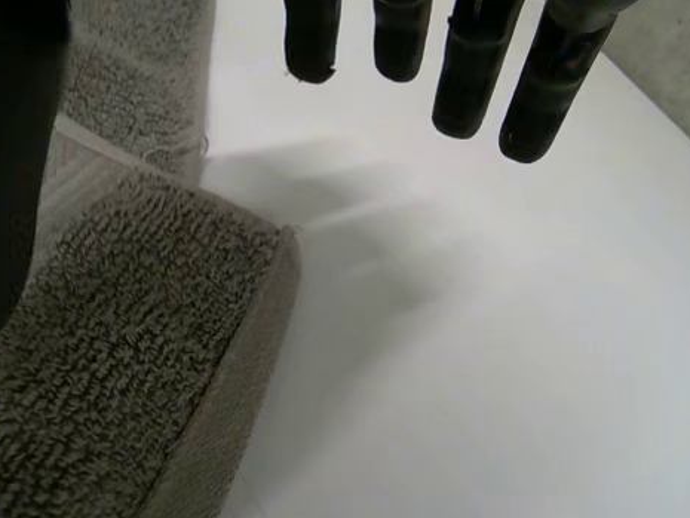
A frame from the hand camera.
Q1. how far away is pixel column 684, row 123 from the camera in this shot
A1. 55.2cm, roughly.

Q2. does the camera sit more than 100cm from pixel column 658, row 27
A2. No

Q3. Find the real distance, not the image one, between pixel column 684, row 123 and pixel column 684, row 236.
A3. roughly 17.9cm

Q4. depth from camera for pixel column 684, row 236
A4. Close to 42.4cm.

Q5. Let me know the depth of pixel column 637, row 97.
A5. About 54.6cm from the camera.

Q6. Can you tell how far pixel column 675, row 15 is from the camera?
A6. The camera is 53.9cm from pixel column 675, row 15.

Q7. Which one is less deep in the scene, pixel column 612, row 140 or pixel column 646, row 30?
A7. Looks like pixel column 612, row 140.

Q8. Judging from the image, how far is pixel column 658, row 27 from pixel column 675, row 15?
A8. It's about 1.5cm.

